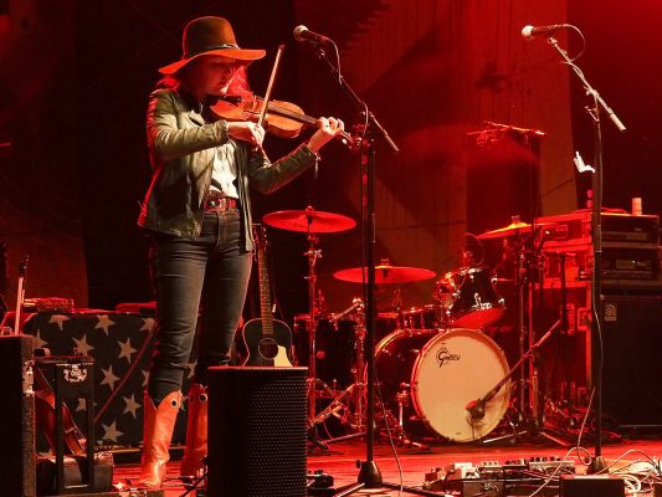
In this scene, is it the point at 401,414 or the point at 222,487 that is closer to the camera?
the point at 222,487

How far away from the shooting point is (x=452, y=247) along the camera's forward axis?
8.23m

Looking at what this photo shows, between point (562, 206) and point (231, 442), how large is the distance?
5.30 meters

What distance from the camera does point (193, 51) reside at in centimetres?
414

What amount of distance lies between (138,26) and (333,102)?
58.6 inches

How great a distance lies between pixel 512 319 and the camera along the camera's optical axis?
801 cm

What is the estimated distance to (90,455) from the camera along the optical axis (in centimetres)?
389

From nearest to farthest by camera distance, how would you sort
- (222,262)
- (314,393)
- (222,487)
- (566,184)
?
(222,487) → (222,262) → (314,393) → (566,184)

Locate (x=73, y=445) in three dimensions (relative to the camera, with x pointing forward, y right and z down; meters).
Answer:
(4.00, -0.90, 0.69)

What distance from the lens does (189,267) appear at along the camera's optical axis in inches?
158

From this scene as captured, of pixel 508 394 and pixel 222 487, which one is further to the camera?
pixel 508 394

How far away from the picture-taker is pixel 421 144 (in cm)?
825

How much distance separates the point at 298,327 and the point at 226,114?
130 inches

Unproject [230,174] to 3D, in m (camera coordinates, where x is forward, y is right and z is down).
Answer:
(4.20, -0.37, -0.27)

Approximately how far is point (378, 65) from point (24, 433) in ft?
17.1

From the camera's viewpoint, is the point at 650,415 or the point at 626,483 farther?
the point at 650,415

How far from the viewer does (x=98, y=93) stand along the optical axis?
7.35m

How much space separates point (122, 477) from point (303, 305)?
3.09 meters

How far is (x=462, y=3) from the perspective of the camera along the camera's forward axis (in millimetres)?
8295

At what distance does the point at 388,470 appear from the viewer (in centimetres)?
553

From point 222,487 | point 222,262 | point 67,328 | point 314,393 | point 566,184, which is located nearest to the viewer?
point 222,487

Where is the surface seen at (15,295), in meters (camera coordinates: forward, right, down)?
(6.98, -1.94, 0.29)

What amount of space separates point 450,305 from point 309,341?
923mm
